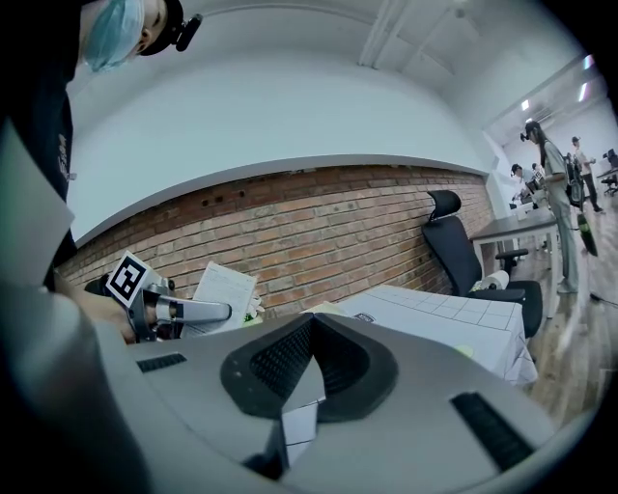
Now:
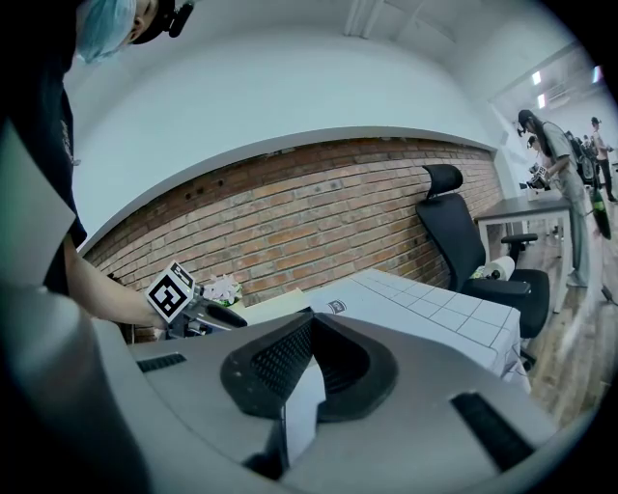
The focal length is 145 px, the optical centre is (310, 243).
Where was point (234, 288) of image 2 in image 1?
[256, 301]
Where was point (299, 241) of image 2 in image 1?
[318, 257]
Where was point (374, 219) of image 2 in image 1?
[385, 239]
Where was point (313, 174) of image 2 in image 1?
[332, 194]
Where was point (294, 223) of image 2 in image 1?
[313, 239]
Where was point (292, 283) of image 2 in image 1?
[310, 298]
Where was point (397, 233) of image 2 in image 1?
[405, 251]
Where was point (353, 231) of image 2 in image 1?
[368, 249]
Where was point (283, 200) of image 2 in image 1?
[304, 216]
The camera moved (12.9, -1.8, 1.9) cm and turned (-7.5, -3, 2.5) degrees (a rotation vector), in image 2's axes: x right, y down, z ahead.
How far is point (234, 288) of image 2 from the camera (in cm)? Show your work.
In image 1: (256, 301)
Lens distortion: too large to triangulate
Depth by eye ~ 50.5 cm
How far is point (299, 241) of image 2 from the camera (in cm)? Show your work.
In image 1: (318, 257)
Lens distortion: small
With the camera's turn undone = (318, 257) rotated by (7.5, 3, -2.5) degrees = (326, 237)
Disparity in x = 326 - 299 = 27 px
Pixels from centre = 326 - 310 = 16 px
Depth = (focal length * move right - pixels from centre * move ahead) / disparity = (145 * 12.9 - 16 * 1.9) / 27 = (1870.5 - 30.4) / 27 = 1840.1 / 27 = 68.2 cm
